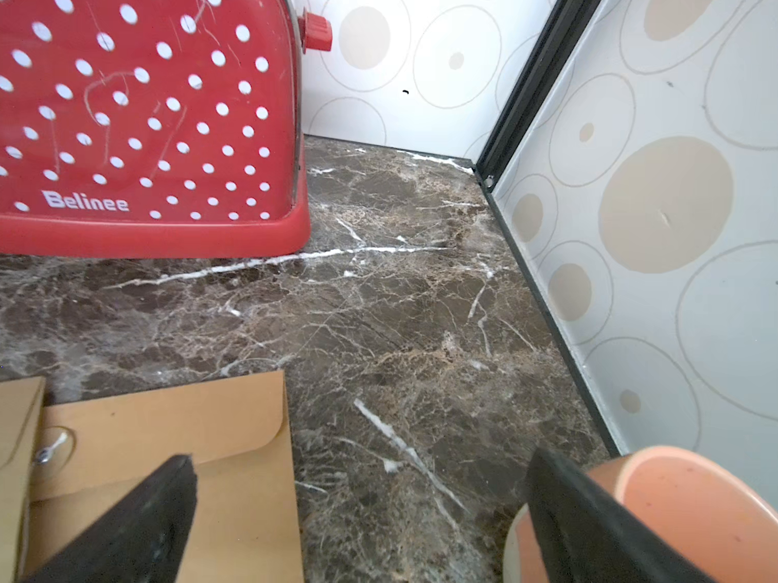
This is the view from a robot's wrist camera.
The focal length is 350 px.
wrist view, how much up or down to line the jaws with the orange cup? Give it in centimeters. No need to be exact. Answer in JSON. Use signs: + is down. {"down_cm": 6}
Relative to the TCP, is the orange cup off to the right? Answer in JSON. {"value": true}
What's the vertical misalignment between the gripper heading and the red polka-dot toaster, seen in the wrist cam? Give it in centimeters. No need to be exact. Answer in JSON. Positive means down. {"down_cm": -8}
can u tell if the red polka-dot toaster is left or right of gripper
Answer in JSON. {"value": "left"}
How far must the end effector move forward until its tips are level with the orange cup? Give it in centimeters. No need to be exact. Answer in JSON. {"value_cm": 2}
